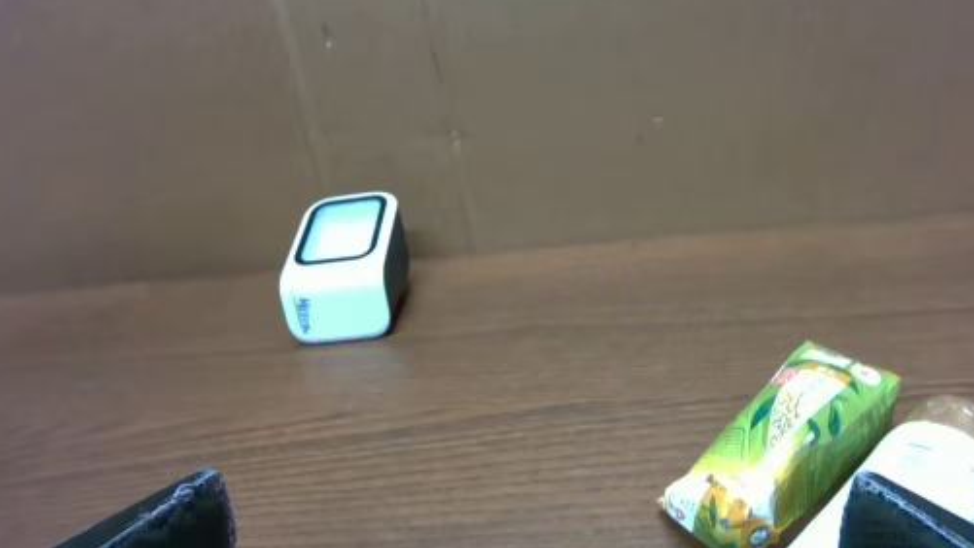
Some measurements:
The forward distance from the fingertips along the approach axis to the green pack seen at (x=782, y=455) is 15 cm.
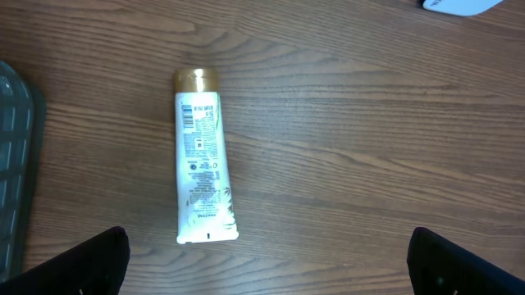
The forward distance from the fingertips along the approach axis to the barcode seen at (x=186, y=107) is 21 cm.
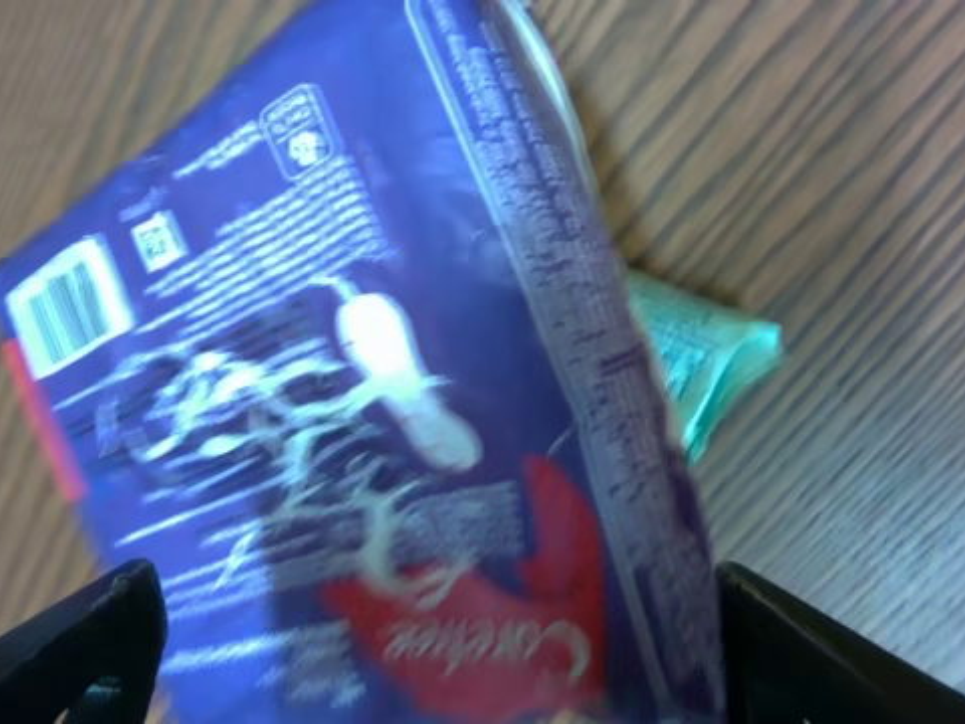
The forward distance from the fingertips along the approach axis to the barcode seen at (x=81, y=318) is 7 cm.
